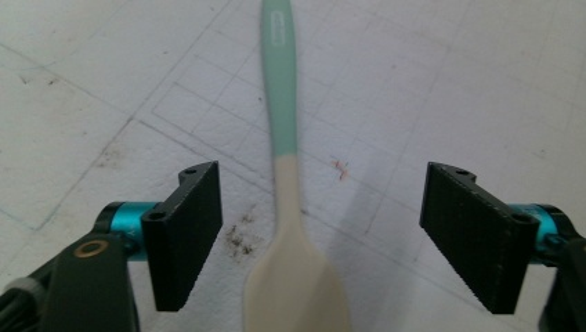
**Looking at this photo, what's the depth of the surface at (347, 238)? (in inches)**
approximately 5.2 in

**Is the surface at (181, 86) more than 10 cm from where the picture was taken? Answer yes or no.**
yes

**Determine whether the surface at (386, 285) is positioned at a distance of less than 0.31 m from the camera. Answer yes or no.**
yes

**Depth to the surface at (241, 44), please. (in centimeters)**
approximately 16.5 cm

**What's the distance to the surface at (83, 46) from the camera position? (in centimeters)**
approximately 15.9 cm

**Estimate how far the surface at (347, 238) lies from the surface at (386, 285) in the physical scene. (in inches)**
approximately 1.0 in

